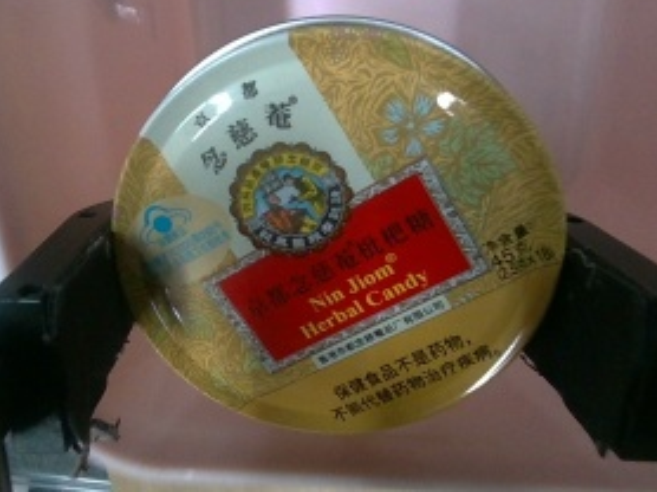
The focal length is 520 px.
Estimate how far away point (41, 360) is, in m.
0.068
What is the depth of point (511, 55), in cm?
18.5
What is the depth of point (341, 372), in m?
0.085
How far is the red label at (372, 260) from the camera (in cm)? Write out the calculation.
Actual span ≈ 3.5 cm
Edges: (251, 327), (446, 221)
Apparent span = sqrt((446 - 251)^2 + (327 - 221)^2) = 222 px
Distance = focal length * actual span / apparent span = 520 * 3.5 / 222 = 8.2 cm
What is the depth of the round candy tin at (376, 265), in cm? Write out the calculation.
Actual span ≈ 6.7 cm
Edges: (186, 75), (489, 378)
Apparent span = sqrt((489 - 186)^2 + (378 - 75)^2) = 429 px
Distance = focal length * actual span / apparent span = 520 * 6.7 / 429 = 8.1 cm
